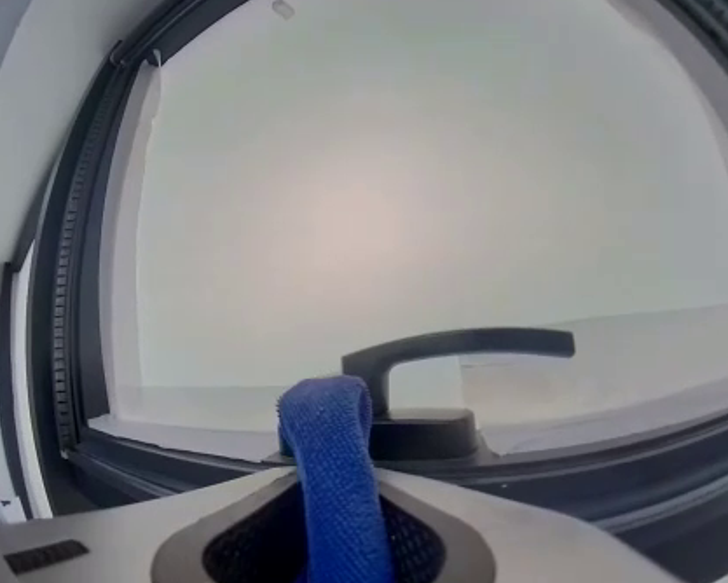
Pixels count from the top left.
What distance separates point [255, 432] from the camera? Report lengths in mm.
184
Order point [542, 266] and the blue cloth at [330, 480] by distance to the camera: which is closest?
blue cloth at [330, 480]
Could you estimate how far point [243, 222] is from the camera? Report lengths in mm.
230
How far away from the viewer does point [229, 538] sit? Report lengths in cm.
4.5
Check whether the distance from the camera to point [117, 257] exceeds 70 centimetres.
no
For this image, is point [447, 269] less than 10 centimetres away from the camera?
no
